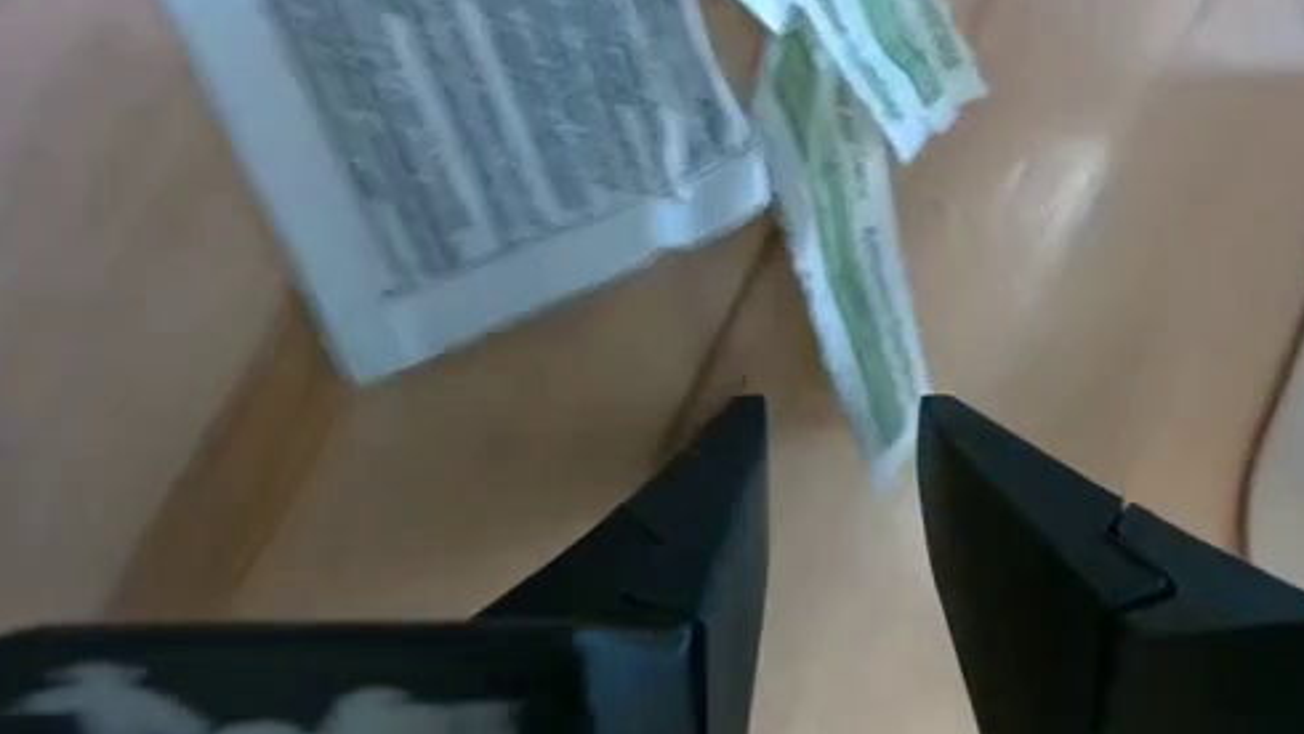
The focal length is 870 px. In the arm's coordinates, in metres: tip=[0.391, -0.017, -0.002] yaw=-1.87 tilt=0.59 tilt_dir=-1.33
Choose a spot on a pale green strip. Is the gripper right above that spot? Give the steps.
Pale green strip: at (842, 315)
Going straight down, the gripper lands at: (827, 428)
Gap right in the image ≈ 0.000 m
Gap up in the image ≈ 0.016 m
Image right, in the arm's axes = (cos(yaw), sin(yaw)) = (cos(-1.87), sin(-1.87)) = (-0.295, -0.956)
Image up, in the arm's axes = (-sin(yaw), cos(yaw)) = (0.956, -0.295)
Move = gap right × image right + gap up × image up = 0.000 × (-0.295, -0.956) + 0.016 × (0.956, -0.295) = (0.015, -0.005) m
Target = tip + move = (0.391, -0.017) + (0.015, -0.005) = (0.406, -0.022) m
Distance to move = √(0.015² + (-0.005)²) = 0.016 m
Lined up (within 0.02 m)? 0.016 < 0.02, so yes
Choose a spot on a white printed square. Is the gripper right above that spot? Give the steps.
White printed square: at (480, 75)
Going straight down, the gripper lands at: (827, 428)
Gap right in the image ≈ -0.044 m
Gap up in the image ≈ 0.042 m
Image right, in the arm's axes = (cos(yaw), sin(yaw)) = (cos(-1.87), sin(-1.87)) = (-0.295, -0.956)
Image up, in the arm's axes = (-sin(yaw), cos(yaw)) = (0.956, -0.295)
Move = gap right × image right + gap up × image up = -0.044 × (-0.295, -0.956) + 0.042 × (0.956, -0.295) = (0.053, 0.030) m
Target = tip + move = (0.391, -0.017) + (0.053, 0.030) = (0.444, 0.013) m
Distance to move = √(0.053² + 0.030²) = 0.061 m
Lined up (within 0.02 m)? 0.061 ≥ 0.02, so no
